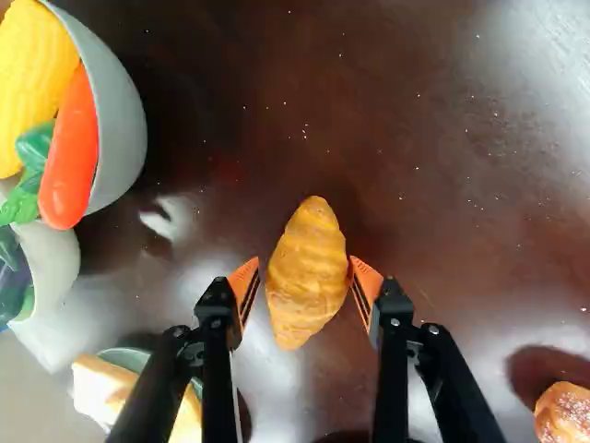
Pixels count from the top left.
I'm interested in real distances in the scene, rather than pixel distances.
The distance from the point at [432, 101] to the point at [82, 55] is 23.1 centimetres.
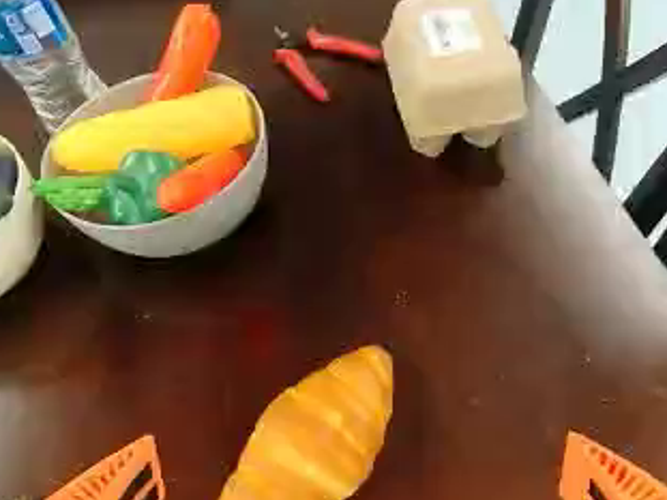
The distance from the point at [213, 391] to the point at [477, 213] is 23.7 centimetres.
